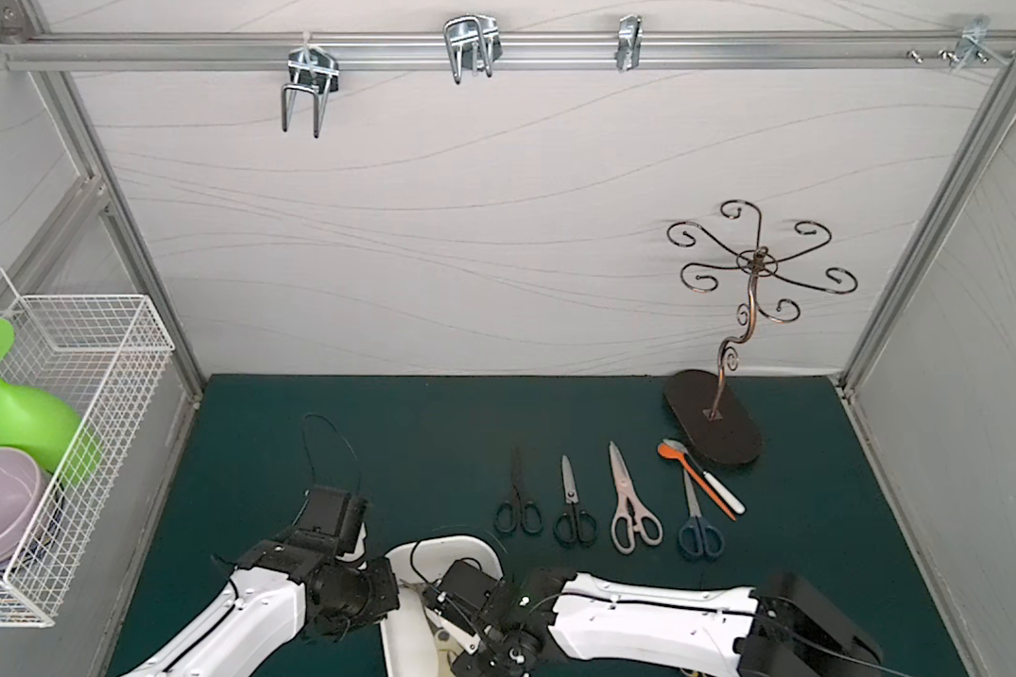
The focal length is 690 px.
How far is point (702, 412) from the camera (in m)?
1.17
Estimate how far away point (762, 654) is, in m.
0.48
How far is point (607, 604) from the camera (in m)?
0.59
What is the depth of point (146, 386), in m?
0.77
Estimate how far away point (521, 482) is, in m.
1.11
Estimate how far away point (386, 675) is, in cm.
82.1
